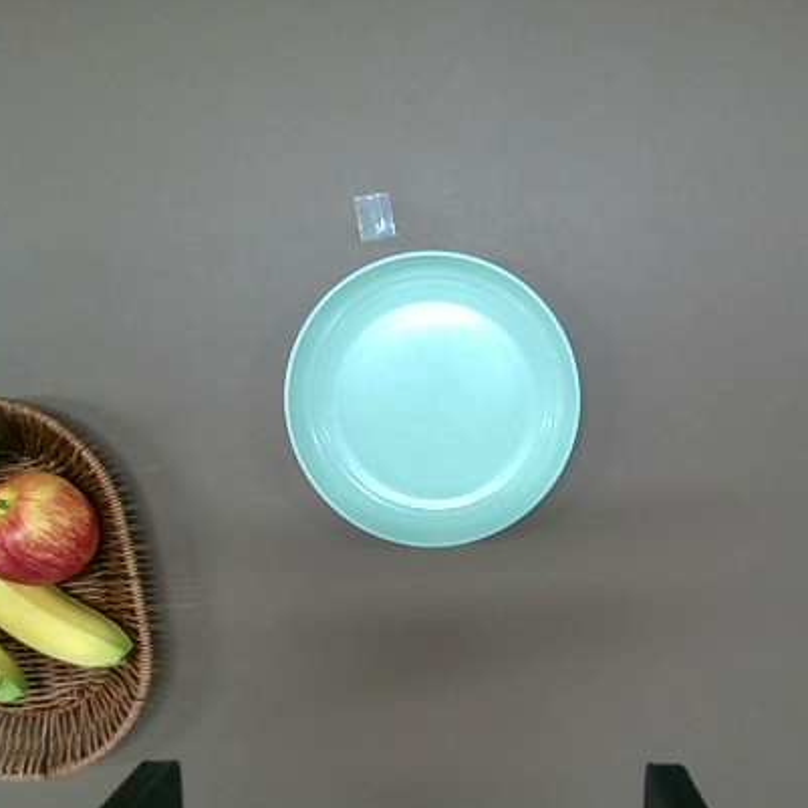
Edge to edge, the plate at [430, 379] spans 19.9 cm.
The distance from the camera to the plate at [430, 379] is 54.0 cm.
